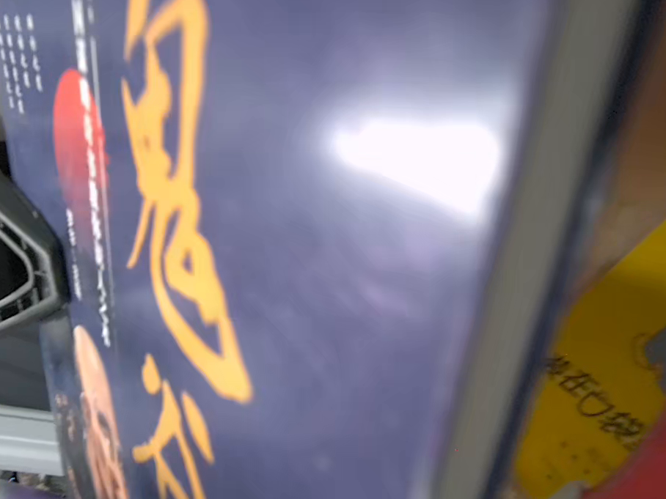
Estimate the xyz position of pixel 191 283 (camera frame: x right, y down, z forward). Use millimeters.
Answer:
(-19, 4, 65)

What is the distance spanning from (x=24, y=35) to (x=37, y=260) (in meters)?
0.05

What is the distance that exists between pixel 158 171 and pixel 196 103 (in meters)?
0.01

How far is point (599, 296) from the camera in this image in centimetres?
34.1

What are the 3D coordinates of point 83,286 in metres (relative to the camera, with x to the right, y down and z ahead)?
(-0.057, 0.008, 0.103)

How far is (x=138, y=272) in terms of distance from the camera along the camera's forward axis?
77 millimetres

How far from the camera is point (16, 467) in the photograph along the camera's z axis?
0.43 meters

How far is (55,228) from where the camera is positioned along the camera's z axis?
0.370 ft

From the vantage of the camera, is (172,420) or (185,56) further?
(172,420)

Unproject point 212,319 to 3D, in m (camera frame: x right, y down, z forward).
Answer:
(-0.016, 0.009, 0.064)

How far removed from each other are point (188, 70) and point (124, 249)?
39 mm

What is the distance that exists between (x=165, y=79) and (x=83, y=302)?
0.07m

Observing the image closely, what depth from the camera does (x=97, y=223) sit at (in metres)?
0.09

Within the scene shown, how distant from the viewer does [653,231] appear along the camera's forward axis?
1.100 ft

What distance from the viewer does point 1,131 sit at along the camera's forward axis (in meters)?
0.15

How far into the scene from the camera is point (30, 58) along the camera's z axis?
101 mm

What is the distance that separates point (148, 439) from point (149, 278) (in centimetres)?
3.4

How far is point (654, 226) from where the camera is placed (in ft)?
1.10

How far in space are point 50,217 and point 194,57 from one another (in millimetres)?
87
